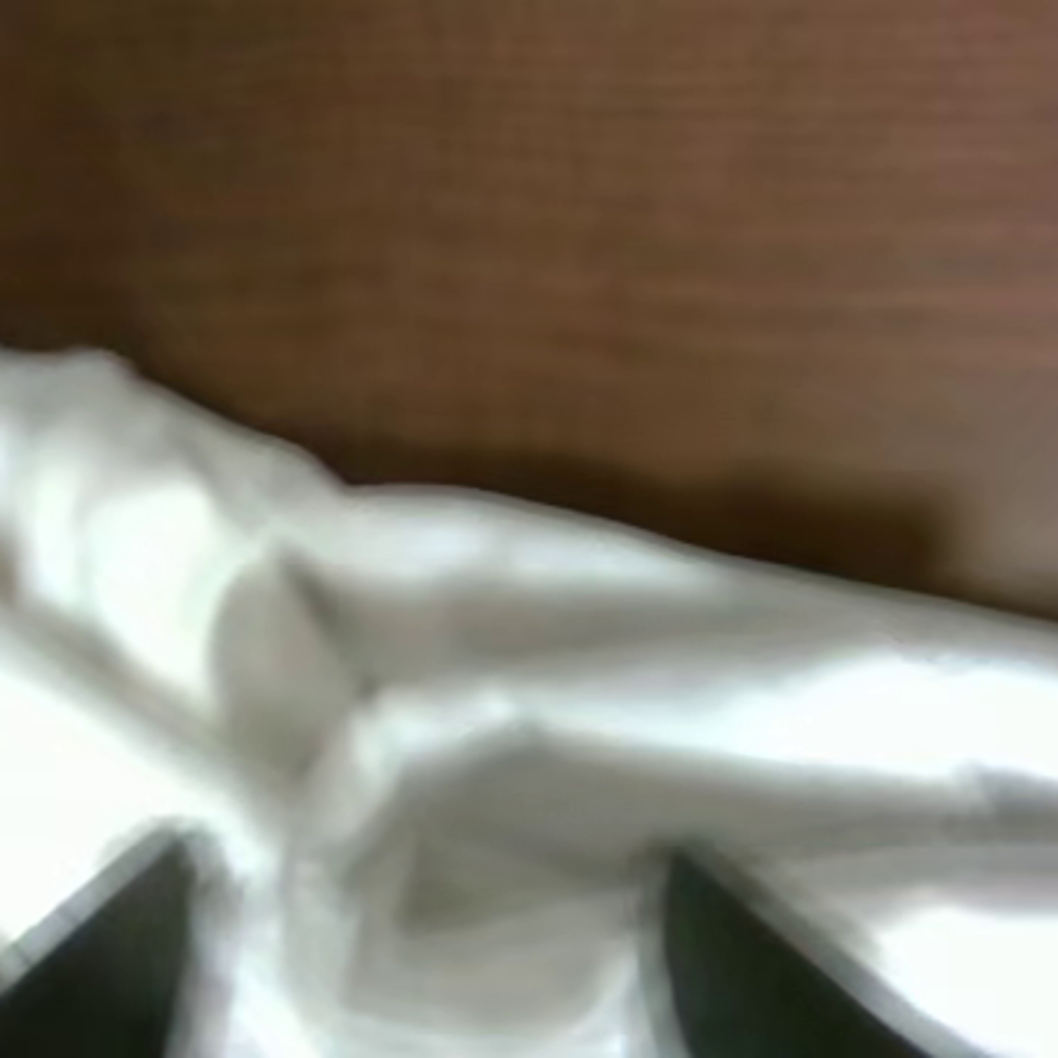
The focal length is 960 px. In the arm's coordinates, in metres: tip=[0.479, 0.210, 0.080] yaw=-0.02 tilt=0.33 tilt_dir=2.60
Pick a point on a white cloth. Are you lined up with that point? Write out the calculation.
White cloth: at (121, 633)
Spot straight below the gripper: (532, 652)
Gap right in the image ≈ -0.075 m
Gap up in the image ≈ -0.004 m
Image right, in the arm's axes = (cos(yaw), sin(yaw)) = (cos(-0.02), sin(-0.02)) = (1.000, -0.020)
Image up, in the arm's axes = (-sin(yaw), cos(yaw)) = (0.020, 1.000)
Move = gap right * image right + gap up * image up = -0.075 * (1.000, -0.020) + (-0.004) * (0.020, 1.000) = (-0.075, -0.003) m
Goal = tip + move = (0.479, 0.210) + (-0.075, -0.003) = (0.404, 0.207) m
Length of the move = sqrt((-0.075)^2 + (-0.003)^2) = 0.075 m
Lined up (within 0.02 m)? 0.075 >= 0.02, so no
